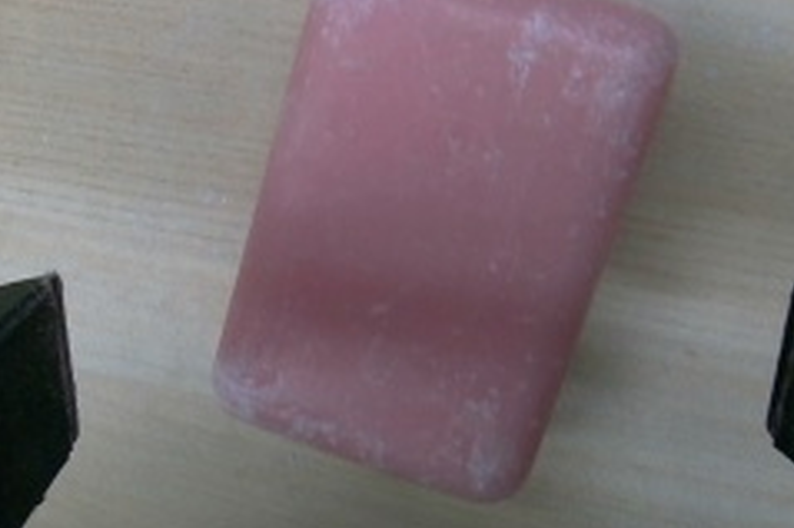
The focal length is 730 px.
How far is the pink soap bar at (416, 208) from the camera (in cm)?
10.5
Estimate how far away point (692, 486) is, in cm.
13.4
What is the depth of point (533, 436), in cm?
10.8
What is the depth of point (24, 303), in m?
0.08
